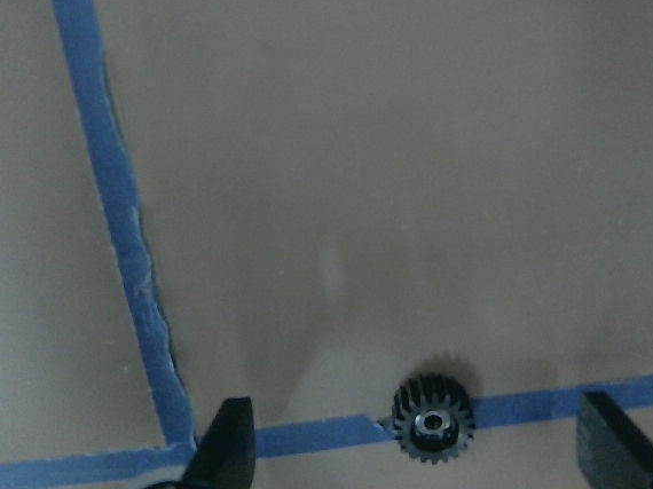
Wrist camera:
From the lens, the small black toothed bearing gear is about 146 mm away.
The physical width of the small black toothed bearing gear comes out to 21 mm.
